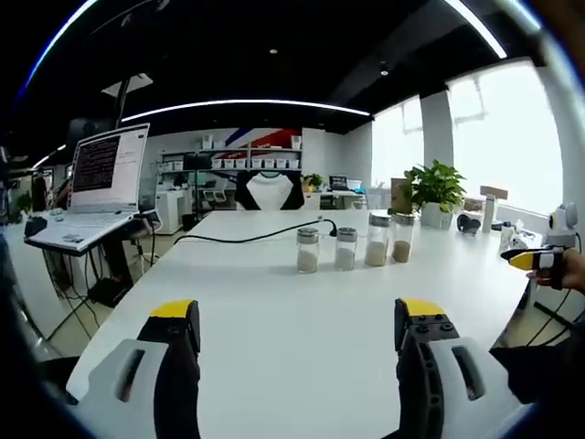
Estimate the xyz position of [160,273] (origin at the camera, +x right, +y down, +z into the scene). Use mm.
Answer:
(-301, 120, 328)

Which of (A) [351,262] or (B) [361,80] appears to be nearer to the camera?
(A) [351,262]

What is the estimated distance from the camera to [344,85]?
2841mm

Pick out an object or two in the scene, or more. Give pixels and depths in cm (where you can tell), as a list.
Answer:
- laptop (92,188)
- black cable (245,240)
- white table (273,302): 28.9 cm

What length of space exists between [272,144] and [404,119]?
3.456 m

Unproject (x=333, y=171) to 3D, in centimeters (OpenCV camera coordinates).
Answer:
(98.1, -130.5, 526.9)

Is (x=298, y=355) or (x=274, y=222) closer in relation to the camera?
(x=298, y=355)

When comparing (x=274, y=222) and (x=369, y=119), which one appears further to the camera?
(x=369, y=119)

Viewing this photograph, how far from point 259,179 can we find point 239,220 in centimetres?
48.8

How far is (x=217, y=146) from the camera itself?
468.8 cm

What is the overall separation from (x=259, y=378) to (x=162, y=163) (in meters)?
5.809

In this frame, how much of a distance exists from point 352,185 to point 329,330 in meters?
3.632

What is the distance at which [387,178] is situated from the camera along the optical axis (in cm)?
363.5

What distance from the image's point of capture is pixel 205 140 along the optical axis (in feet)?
14.724

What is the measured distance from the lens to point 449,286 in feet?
0.973

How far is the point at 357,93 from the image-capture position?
3.083 m

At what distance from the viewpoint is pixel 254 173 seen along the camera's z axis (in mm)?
1297

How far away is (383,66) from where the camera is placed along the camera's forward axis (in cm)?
188.0
